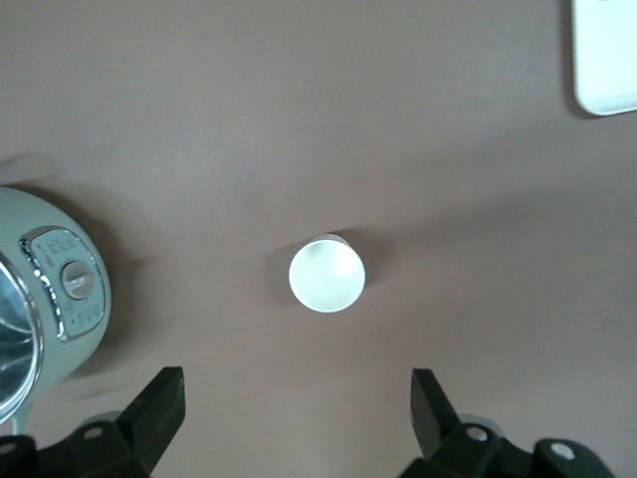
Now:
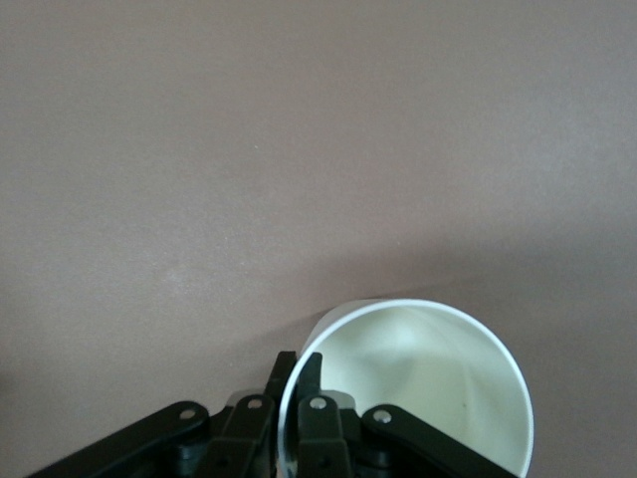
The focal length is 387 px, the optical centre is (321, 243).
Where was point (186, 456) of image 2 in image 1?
on the gripper
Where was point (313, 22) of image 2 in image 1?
[277, 94]
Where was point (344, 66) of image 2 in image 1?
[293, 116]
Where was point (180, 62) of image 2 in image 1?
[215, 113]
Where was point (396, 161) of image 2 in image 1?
[317, 163]
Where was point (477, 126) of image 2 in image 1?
[353, 147]
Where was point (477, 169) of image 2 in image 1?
[353, 167]
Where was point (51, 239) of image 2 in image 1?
[163, 198]
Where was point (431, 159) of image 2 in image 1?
[332, 162]
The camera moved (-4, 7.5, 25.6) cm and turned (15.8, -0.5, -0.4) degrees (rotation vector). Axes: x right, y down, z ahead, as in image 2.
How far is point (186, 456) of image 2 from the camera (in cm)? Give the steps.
Same point in image 1: it moves with the camera, so can't triangulate
Estimated depth ≈ 10.6 cm
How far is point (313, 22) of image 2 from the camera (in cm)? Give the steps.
Same point in image 1: (277, 94)
Lens distortion: small
Without the rotation = (277, 94) rotated by (-15.8, 0.5, 0.4) degrees = (284, 207)
Parallax in y = 207 - 22 = 185 px
Pixels from centre = 207 - 243 = -36 px
Depth = (focal length × move down - pixels from centre × move ahead) / parallax = (387 × 7.5 - (-36) × 25.6) / 185 = (2902.5 - (-921.6)) / 185 = 3824.1 / 185 = 20.7 cm
